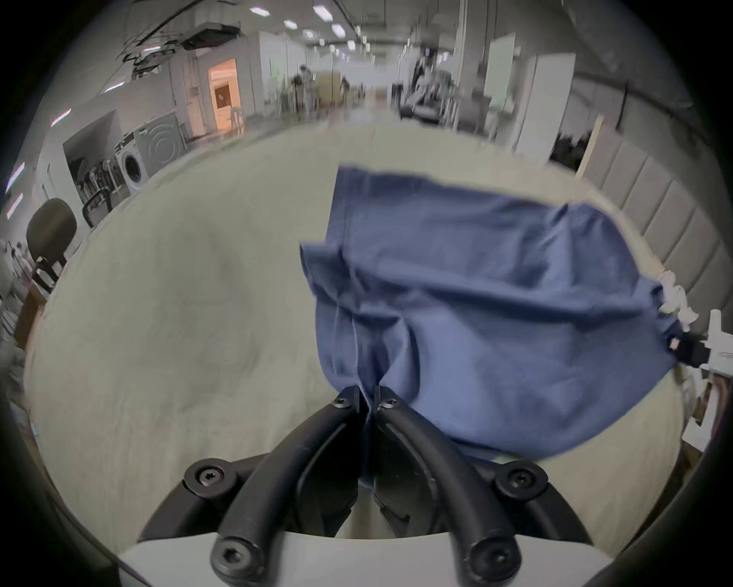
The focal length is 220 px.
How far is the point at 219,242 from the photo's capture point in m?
0.190

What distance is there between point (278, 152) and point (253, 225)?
29.9 centimetres

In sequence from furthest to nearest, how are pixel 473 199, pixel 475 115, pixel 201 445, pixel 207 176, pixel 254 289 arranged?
1. pixel 475 115
2. pixel 207 176
3. pixel 473 199
4. pixel 254 289
5. pixel 201 445

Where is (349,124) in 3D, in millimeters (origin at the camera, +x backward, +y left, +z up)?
(-596, 57, 582)

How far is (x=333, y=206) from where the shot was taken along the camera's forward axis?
0.726 ft

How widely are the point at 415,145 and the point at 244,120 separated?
6.607 metres

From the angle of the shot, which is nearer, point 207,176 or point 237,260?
point 237,260

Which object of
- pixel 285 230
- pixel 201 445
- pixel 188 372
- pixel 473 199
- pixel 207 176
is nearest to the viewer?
pixel 201 445

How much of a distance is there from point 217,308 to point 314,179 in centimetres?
22.1

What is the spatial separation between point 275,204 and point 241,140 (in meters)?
0.612

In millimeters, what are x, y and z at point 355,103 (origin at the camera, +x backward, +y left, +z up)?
(-4614, 314, 5437)

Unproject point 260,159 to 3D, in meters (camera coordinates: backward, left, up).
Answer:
(-0.359, 0.221, 0.280)

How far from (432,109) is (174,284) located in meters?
4.285

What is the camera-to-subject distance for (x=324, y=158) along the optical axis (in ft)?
1.100

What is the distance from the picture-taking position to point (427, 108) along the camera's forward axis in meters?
2.712

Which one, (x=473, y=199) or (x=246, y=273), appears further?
(x=473, y=199)

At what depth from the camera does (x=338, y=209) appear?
219 mm

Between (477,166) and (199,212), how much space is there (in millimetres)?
515

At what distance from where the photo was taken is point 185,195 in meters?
0.282

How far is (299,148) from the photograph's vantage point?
0.394 m

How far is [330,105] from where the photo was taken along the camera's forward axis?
464.8cm

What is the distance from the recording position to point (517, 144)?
220.8 centimetres

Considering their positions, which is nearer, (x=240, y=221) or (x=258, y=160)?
(x=240, y=221)
